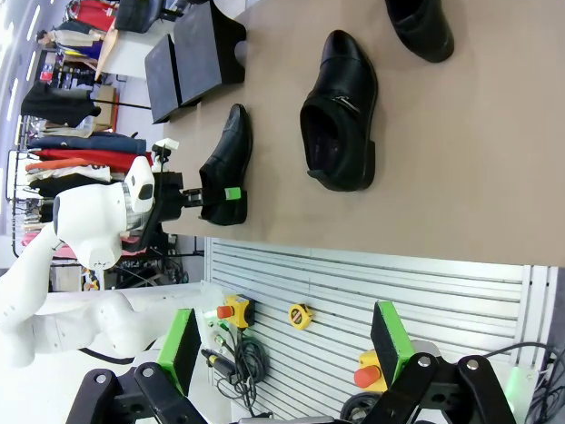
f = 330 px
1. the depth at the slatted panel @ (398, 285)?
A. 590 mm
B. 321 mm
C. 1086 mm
A
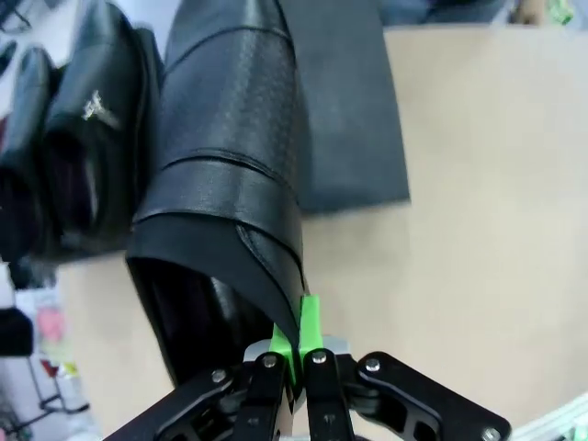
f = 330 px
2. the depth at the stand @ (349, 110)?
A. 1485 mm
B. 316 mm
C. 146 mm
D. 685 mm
B
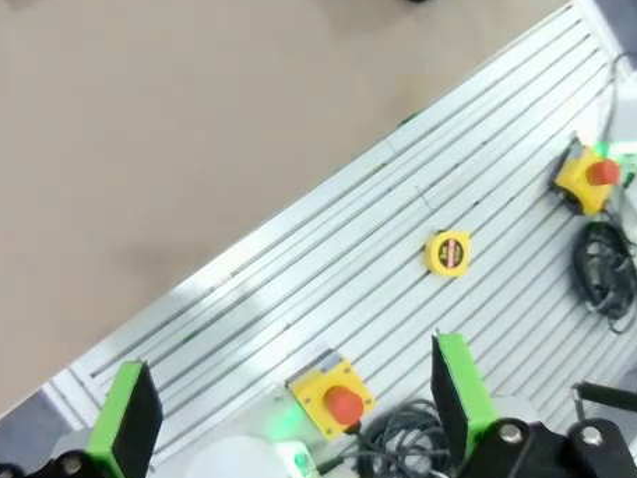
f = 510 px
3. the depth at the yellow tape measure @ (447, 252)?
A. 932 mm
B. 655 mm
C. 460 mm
B
